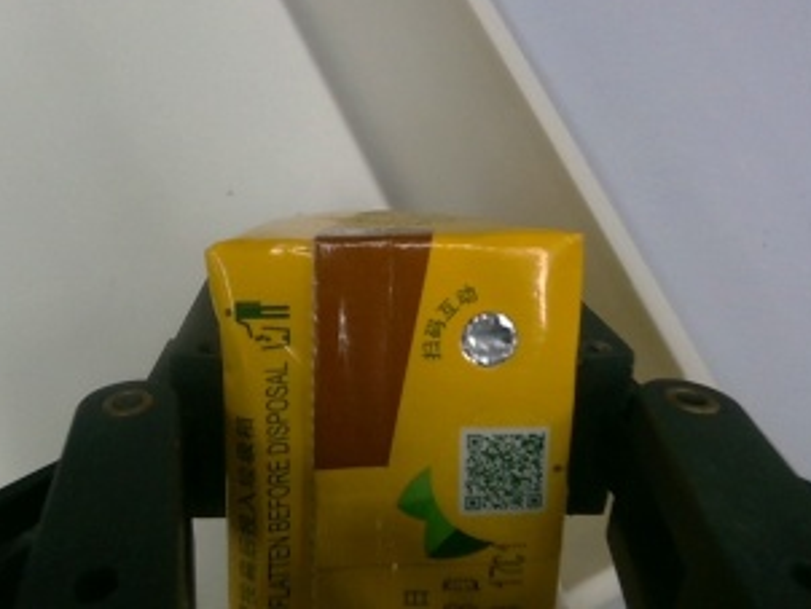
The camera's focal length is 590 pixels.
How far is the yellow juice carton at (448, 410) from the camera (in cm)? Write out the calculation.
Actual span: about 4.3 cm
Edge pixels: (226, 410), (570, 410)
Span in the image = 570 - 226 = 344 px
Distance = focal length * actual span / span in the image = 590 * 4.3 / 344 = 7.4 cm
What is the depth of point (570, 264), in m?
0.070
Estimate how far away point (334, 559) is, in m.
0.074
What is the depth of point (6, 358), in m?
0.184
